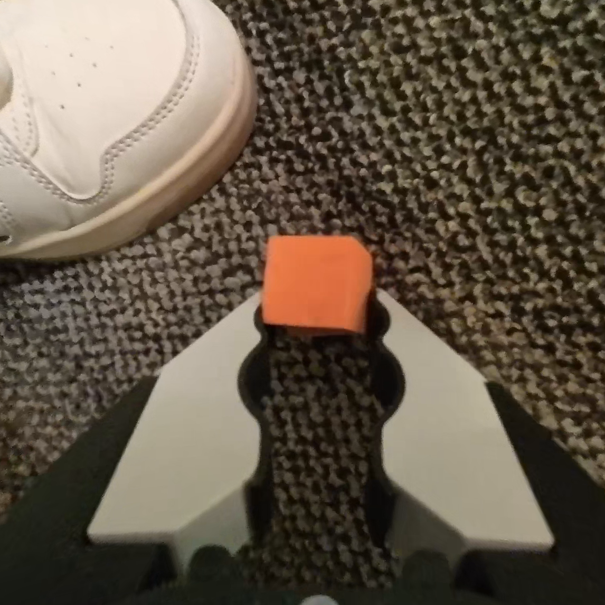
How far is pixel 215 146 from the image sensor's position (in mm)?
166

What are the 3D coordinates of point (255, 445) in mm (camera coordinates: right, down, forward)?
(-8, 27, 76)

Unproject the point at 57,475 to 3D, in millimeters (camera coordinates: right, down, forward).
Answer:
(-41, 30, 72)

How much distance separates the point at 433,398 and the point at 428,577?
0.037 meters

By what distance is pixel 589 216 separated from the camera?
0.147 metres

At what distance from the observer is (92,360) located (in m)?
0.196

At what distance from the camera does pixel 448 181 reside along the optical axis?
0.162 metres

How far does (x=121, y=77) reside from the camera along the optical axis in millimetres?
149

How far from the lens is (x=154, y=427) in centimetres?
8.1

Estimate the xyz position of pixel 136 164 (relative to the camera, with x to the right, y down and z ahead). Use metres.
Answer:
(-0.059, -0.048, 0.159)

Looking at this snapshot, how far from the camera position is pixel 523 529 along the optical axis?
0.197 feet

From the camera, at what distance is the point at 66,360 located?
200mm

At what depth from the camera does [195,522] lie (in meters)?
0.063
